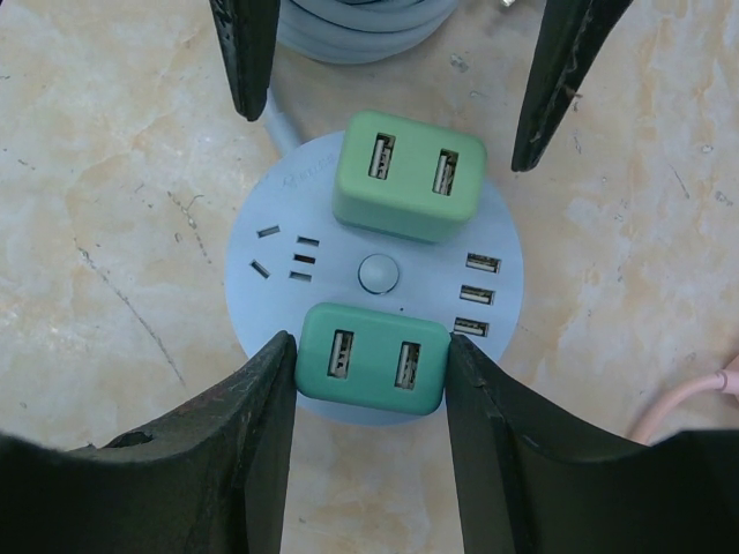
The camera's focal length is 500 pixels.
How far into the scene is the spot at <157, 287>, counting from the camera?
Options: 291mm | 200mm
=> 200mm
Looking at this photo, what's the depth of the spot at <412, 208>?
Options: 259mm | 72mm | 492mm | 137mm
=> 137mm
how far away is the spot at <484, 390> from the camera in this shot
Options: 100mm | 178mm
=> 100mm
The spot at <719, 342> is it farther from camera than the spot at <361, 271>?
Options: No | Yes
=> Yes
In this photo, does the spot at <530, 313> lie less than 100mm from the point the shot was taken from?
Options: Yes | No
=> No
